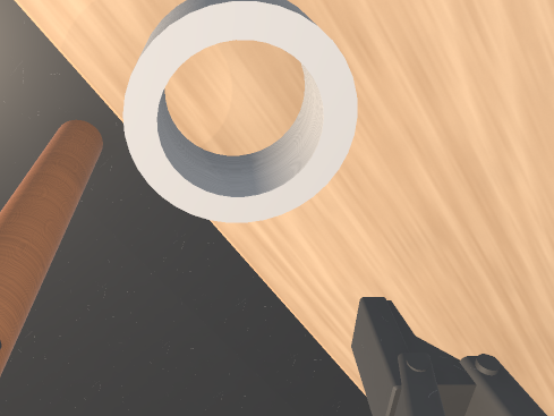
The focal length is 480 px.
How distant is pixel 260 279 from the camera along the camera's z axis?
1.124m

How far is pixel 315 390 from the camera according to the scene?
1.349 metres

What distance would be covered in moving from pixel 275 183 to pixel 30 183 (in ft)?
1.790

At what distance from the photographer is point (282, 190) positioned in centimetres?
23.9

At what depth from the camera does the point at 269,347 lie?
4.080 ft

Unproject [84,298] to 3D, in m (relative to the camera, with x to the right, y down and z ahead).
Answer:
(-0.454, 0.214, 1.091)

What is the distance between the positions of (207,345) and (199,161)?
103.6cm

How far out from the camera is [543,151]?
304mm

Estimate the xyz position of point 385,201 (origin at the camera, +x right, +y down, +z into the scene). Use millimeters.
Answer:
(65, -4, 309)

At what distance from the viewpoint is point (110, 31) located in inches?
9.17

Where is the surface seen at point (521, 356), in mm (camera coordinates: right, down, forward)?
(184, 113, 399)

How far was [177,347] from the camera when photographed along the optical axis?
1.207 metres

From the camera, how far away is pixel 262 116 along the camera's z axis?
268mm

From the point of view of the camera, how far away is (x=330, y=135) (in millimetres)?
227
